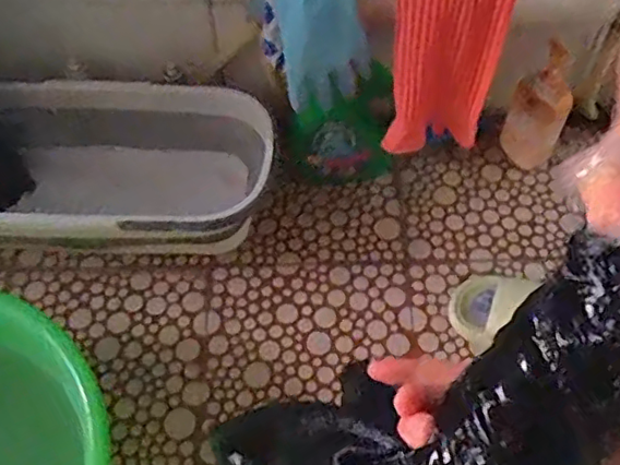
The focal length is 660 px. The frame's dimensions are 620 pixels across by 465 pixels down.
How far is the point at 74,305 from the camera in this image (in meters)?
0.99

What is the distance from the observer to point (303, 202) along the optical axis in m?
1.08

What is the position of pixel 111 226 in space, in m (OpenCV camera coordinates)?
(-0.263, -0.008, 0.880)

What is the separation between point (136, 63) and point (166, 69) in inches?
1.79

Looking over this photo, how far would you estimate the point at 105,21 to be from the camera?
0.95 metres

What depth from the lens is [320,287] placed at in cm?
101.9

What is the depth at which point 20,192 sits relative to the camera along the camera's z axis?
1.04 metres

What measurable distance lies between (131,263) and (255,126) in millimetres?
296

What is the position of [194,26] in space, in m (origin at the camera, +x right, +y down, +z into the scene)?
(-0.176, -0.315, 1.008)

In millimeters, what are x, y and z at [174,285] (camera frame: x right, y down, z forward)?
(-208, 81, 1012)

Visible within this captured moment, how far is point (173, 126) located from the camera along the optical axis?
1058 mm

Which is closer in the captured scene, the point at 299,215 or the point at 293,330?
the point at 293,330

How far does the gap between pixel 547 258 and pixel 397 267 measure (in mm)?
238

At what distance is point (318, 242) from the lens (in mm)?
1057

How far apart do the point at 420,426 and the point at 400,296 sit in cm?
73.7

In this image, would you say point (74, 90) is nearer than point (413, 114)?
No

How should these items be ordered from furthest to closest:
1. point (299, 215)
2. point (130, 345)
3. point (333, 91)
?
point (299, 215) → point (130, 345) → point (333, 91)

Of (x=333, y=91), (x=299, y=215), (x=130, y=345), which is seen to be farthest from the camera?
(x=299, y=215)

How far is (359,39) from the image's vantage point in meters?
0.78

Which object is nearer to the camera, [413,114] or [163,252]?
[413,114]

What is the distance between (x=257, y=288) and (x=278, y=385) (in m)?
0.16

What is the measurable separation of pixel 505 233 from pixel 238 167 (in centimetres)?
45.4

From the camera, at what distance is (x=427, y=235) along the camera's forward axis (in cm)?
106.7
